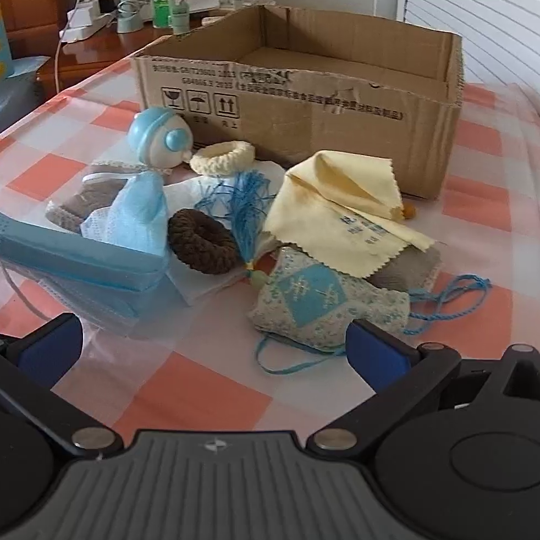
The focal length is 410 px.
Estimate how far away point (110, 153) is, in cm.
34.1
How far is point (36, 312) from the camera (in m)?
0.21
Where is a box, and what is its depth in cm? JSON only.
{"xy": [291, 82], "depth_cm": 25.2}
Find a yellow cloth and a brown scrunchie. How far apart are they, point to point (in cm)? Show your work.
Yellow cloth: pixel (337, 206), depth ≈ 24.6 cm
Brown scrunchie: pixel (200, 241), depth ≈ 20.2 cm
Gap in the image plane ≈ 8.5 cm
Depth gap = 24.6 − 20.2 = 4.4 cm
Total distance = √(gap in the image plane² + depth gap²) = √(8.5² + 4.4²) = 9.6 cm
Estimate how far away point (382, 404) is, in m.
0.07
